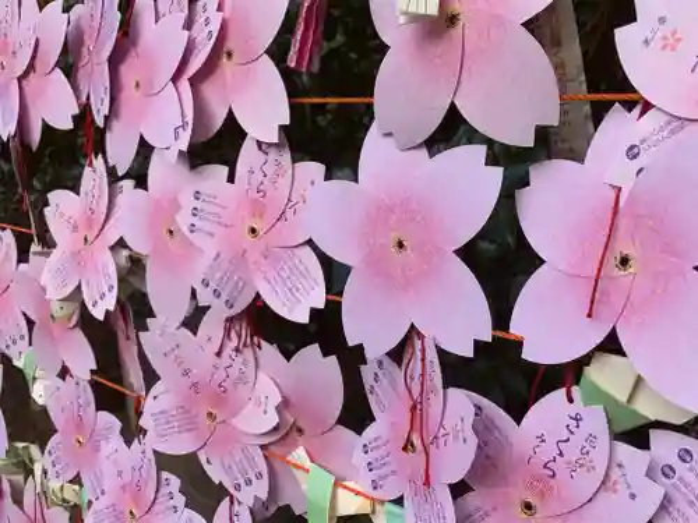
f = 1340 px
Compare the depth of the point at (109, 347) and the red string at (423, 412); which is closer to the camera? red string at (423, 412)
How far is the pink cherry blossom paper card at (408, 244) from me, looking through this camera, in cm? 76.4
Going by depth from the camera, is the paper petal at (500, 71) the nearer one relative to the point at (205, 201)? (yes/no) Yes.
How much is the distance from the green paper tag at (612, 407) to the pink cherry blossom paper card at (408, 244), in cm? 14.7
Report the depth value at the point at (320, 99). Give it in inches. 31.9
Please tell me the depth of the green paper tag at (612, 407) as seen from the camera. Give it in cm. 71.3
